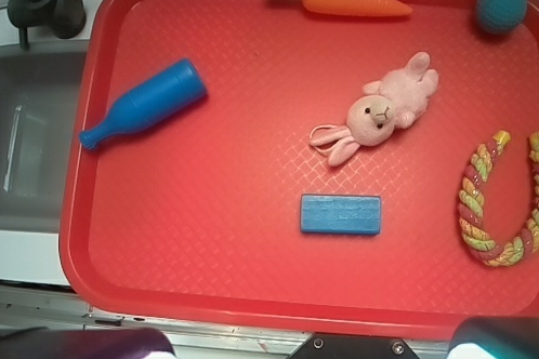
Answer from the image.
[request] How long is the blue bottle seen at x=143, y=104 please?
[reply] Approx. 11.4 cm
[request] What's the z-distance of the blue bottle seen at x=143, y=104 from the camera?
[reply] Approx. 27.8 cm
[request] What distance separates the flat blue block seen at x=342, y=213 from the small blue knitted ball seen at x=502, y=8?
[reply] Approx. 21.6 cm
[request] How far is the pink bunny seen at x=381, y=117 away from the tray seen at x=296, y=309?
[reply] Approx. 16.2 cm
